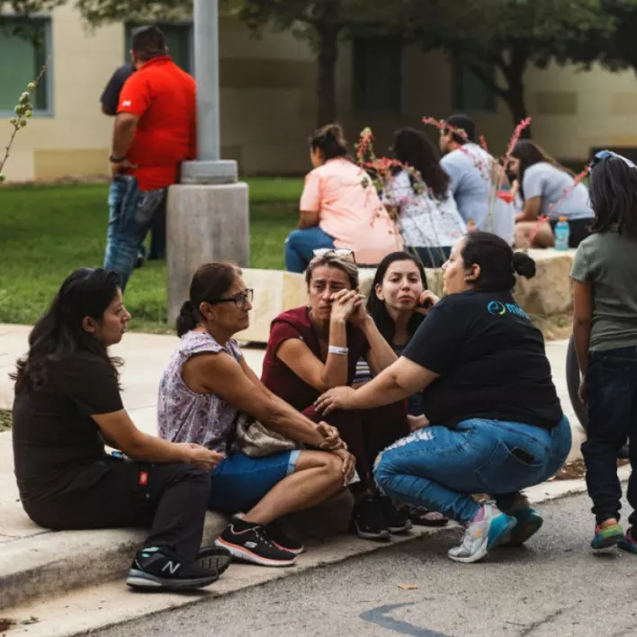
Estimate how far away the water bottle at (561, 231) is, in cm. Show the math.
Edge pixels: (562, 216), (562, 250)
True size ≈ 25.8 cm
Apparent size = 250 - 216 = 34 px
Focal length ≈ 1490 px
Depth = focal length * true size / apparent size = 1490 * 25.8 / 34 = 1130.6 cm
